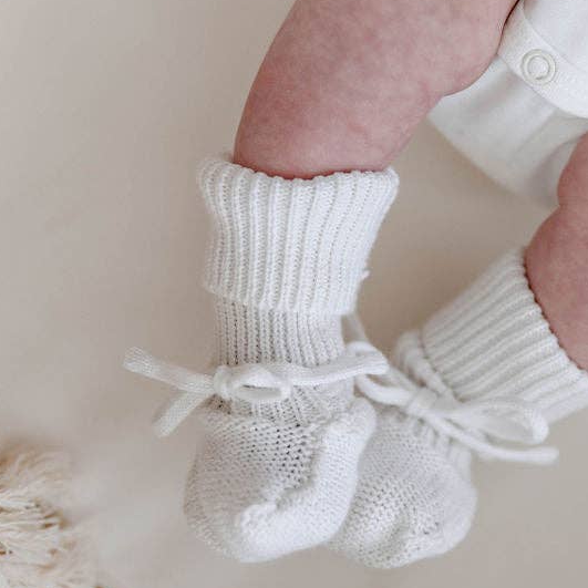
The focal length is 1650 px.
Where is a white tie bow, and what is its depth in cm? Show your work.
Location: (248, 380)
Opposite edges: (130, 371), (389, 365)
Span in pixels = √((389 − 130)² + (371 − 365)²) = 259 px
Real span ≈ 7.5 cm
Depth = focal length × real span / span in pixels = 1650 × 7.5 / 259 = 47.8 cm
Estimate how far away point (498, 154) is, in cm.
52.9
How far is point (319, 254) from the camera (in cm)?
47.1
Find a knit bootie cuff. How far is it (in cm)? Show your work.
Location: (291, 235)
Opposite edges: (212, 239), (377, 230)
Span in pixels = √((377 − 212)² + (239 − 230)²) = 165 px
Real span ≈ 4.7 cm
Depth = focal length × real span / span in pixels = 1650 × 4.7 / 165 = 47.0 cm
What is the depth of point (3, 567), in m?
0.515
